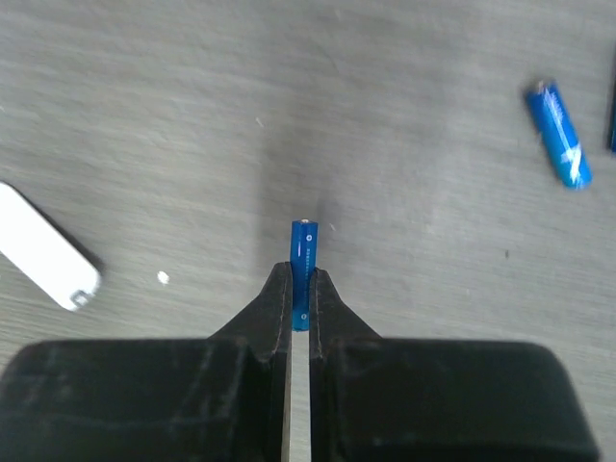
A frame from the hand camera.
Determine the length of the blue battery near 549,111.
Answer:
around 0.044 m
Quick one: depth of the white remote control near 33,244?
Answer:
Maybe 0.165 m.
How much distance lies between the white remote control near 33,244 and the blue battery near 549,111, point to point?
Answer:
The distance is about 0.219 m.
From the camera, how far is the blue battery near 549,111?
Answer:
Its depth is about 0.140 m.
